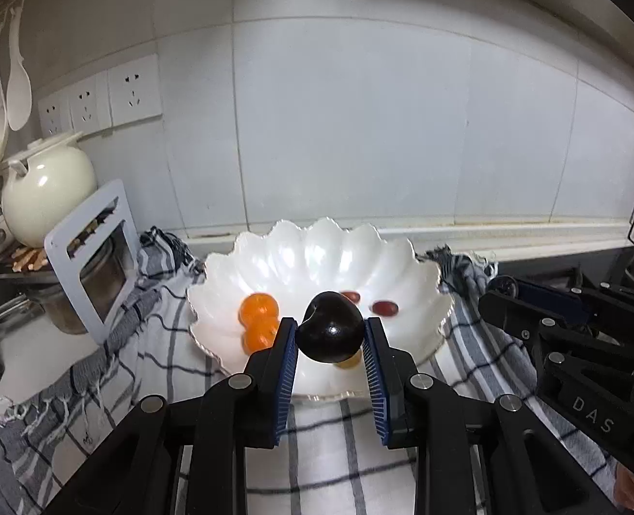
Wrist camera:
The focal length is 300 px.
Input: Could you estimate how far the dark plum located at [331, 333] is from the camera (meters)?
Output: 0.111 m
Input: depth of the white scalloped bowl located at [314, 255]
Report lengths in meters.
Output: 0.427 m
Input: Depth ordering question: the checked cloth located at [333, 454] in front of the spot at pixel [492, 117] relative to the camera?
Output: yep
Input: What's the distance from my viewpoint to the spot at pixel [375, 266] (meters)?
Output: 0.408 m
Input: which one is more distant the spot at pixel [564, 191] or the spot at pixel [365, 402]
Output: the spot at pixel [564, 191]
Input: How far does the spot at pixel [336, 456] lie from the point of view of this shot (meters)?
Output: 0.219 m
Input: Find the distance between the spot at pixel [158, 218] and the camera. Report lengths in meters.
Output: 0.430 m
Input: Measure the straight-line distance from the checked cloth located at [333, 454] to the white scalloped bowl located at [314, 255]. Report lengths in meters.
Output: 0.271 m
